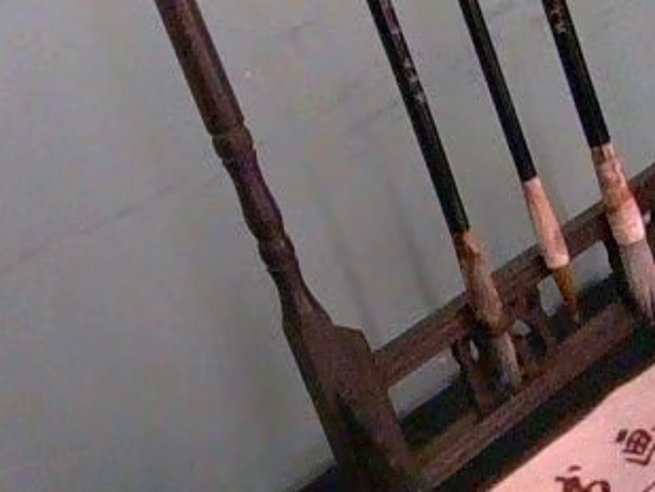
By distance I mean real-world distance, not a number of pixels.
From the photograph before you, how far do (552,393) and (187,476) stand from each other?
188 mm

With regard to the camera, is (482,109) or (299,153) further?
(482,109)

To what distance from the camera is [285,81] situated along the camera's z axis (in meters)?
0.392

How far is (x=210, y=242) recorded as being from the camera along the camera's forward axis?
15.33 inches

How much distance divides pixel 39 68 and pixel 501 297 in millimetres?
205

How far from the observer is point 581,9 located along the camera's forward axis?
1.526 ft

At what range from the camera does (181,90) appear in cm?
36.8

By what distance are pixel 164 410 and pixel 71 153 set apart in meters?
0.132

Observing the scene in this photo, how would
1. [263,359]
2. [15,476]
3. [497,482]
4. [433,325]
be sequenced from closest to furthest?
[433,325], [497,482], [15,476], [263,359]

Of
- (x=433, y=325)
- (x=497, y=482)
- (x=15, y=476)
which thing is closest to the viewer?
(x=433, y=325)

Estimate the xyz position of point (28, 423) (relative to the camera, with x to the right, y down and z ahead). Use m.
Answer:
(-0.135, 0.080, 0.368)

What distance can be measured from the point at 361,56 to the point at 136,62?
0.113 meters

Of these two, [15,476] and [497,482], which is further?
[15,476]

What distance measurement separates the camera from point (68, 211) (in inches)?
14.00

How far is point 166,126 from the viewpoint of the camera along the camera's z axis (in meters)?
0.369

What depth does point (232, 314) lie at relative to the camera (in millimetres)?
405

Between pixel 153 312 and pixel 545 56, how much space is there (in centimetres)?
24.9

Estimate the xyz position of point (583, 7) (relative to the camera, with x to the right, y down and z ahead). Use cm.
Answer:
(13.7, -12.9, 46.5)

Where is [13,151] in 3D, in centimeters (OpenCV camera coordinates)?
(-13.3, -4.0, 33.9)

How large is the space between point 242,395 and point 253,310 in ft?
0.142

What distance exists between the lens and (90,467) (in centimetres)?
38.7

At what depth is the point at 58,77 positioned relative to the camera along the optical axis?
0.341 metres

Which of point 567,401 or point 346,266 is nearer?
point 567,401
